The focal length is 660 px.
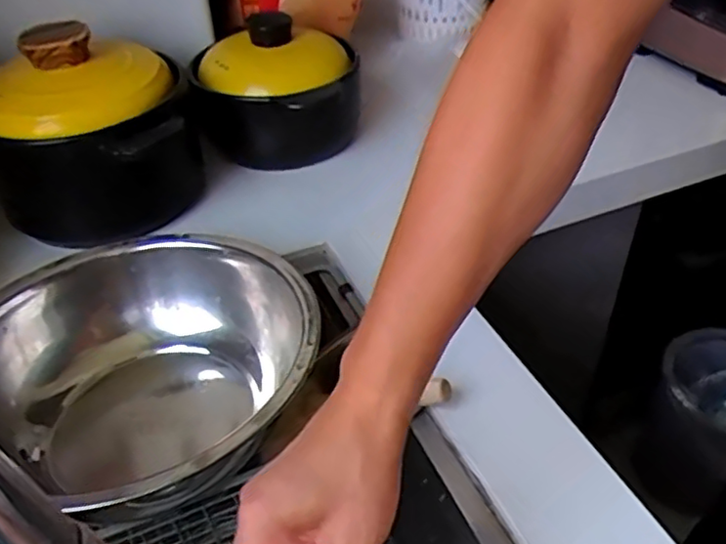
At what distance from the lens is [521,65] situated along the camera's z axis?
0.336 m

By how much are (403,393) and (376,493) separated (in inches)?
2.02

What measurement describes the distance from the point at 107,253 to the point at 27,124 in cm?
14.6

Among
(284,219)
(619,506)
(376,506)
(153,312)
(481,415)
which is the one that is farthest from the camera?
(284,219)

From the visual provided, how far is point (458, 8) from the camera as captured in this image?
1.103 metres

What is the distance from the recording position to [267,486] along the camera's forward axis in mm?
339

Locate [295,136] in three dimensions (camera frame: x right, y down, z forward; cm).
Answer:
(-8.5, -17.1, 83.4)

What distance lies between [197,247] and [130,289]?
0.071 m

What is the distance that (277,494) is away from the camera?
1.091 ft

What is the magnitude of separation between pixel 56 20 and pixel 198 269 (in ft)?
1.004

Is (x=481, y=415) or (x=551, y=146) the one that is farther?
(x=481, y=415)

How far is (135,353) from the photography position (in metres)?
0.628

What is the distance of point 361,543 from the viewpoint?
0.325m

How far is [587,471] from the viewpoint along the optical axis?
496 mm

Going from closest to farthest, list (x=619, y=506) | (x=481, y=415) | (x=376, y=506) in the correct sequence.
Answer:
(x=376, y=506)
(x=619, y=506)
(x=481, y=415)

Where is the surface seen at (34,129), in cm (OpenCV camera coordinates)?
(-31.0, -13.5, 62.6)

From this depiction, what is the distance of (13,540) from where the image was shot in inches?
6.35

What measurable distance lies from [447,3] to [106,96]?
0.650 metres

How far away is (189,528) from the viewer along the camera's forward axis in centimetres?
54.8

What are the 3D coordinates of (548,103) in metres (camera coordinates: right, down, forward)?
(0.095, -0.086, 0.337)

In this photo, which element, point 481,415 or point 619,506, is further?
point 481,415

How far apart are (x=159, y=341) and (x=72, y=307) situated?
0.089m

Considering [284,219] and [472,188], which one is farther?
[284,219]
